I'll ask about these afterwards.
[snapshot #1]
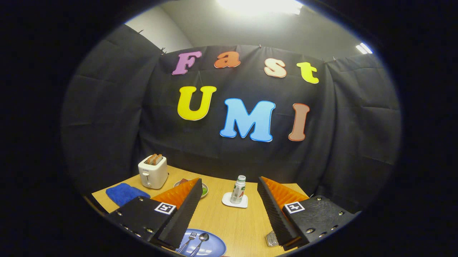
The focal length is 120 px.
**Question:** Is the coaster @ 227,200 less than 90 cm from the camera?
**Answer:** Yes.

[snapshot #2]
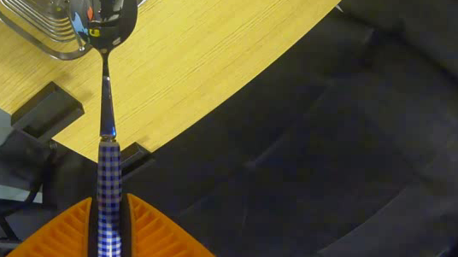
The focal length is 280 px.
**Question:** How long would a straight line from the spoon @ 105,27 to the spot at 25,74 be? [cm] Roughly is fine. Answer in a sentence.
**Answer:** The estimated distance from the spot at 25,74 to the spoon @ 105,27 is 17 cm.

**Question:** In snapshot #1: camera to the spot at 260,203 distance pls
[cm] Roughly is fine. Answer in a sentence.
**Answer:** Measured from the camera, the spot at 260,203 is 53 cm away.

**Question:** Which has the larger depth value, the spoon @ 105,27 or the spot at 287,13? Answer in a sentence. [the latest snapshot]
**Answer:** Of the pair the spoon @ 105,27 and the spot at 287,13, the one farther out is the spot at 287,13.

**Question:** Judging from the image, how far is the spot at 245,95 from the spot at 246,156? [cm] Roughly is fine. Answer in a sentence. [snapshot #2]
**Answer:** The Euclidean distance from the spot at 245,95 to the spot at 246,156 measures 22 cm.

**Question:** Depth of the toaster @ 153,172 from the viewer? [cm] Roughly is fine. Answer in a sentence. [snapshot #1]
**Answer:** The camera is separated from the toaster @ 153,172 by 50 cm.

